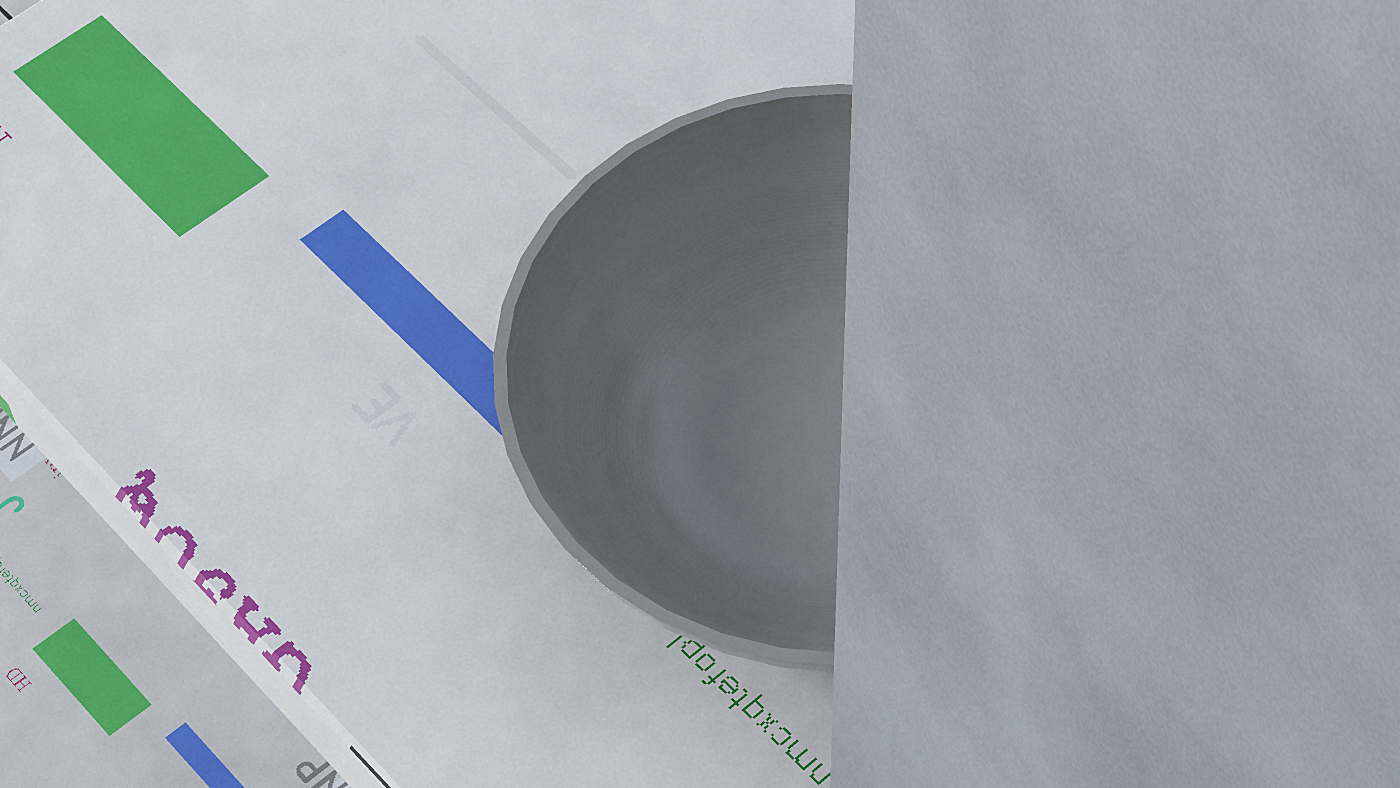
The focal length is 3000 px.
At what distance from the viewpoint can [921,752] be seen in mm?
556

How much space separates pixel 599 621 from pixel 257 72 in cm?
18.6

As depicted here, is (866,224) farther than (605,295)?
No

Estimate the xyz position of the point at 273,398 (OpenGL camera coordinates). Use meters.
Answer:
(-0.102, -0.001, -0.714)

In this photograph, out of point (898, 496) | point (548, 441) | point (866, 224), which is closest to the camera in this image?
point (866, 224)

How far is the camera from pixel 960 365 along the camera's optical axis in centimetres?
44.7

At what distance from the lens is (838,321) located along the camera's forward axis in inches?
28.27

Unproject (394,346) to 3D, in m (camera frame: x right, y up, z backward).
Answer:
(-0.074, 0.011, -0.722)

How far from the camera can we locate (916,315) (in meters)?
0.454

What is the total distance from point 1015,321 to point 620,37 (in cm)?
36.8

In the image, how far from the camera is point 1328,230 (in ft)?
1.083

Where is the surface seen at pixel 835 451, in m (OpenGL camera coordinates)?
(0.032, -0.013, -0.698)

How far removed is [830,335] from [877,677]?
6.72 inches

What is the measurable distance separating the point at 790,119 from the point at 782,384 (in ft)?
0.209

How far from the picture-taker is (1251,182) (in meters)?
0.341

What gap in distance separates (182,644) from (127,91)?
2.081 feet

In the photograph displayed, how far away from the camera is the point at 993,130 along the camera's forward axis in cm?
39.7

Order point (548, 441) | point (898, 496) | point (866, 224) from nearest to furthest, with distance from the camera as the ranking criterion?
1. point (866, 224)
2. point (898, 496)
3. point (548, 441)

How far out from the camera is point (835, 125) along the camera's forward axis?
0.717 metres

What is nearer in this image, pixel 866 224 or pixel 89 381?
pixel 866 224

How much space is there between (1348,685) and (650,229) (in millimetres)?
354

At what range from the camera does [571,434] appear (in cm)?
68.6

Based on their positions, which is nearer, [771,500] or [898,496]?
[898,496]
